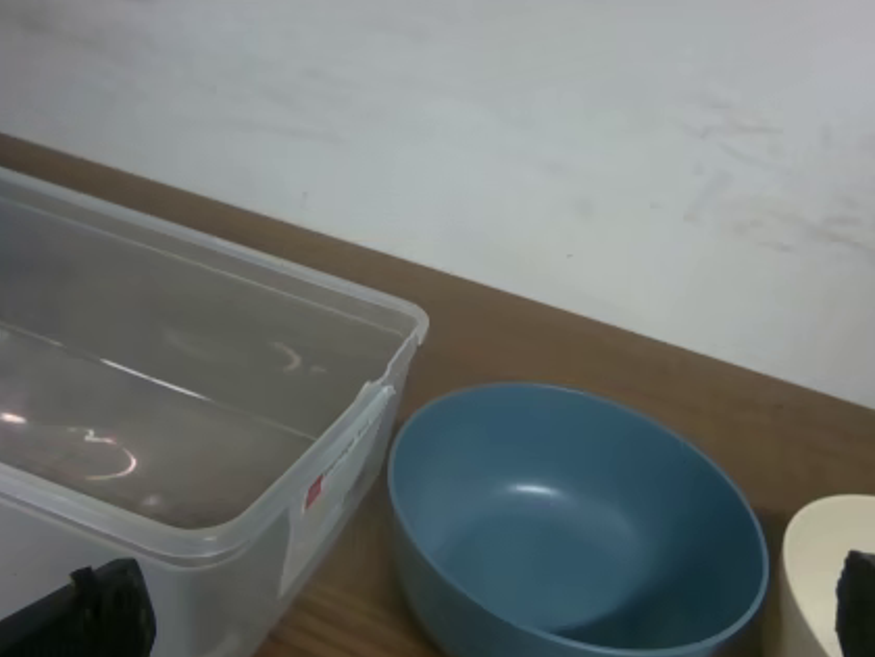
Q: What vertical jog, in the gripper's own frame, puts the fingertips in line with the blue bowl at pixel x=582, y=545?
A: Down by 173 mm
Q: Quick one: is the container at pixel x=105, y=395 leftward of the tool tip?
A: Yes
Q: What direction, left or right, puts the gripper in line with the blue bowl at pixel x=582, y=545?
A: Right
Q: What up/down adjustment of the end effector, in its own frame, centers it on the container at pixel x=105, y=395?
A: Down by 113 mm
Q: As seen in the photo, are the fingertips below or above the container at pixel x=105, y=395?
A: Below
